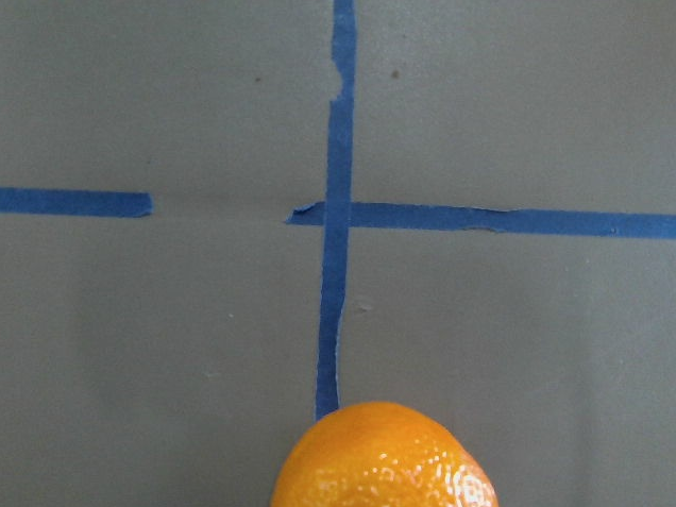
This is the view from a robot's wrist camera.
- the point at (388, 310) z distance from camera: 8 inches.
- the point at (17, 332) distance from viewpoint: 7 inches.
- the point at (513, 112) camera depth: 8 inches.
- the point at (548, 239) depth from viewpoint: 8 inches.
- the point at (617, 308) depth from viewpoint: 8 inches.
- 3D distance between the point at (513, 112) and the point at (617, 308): 4 inches.
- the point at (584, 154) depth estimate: 8 inches.
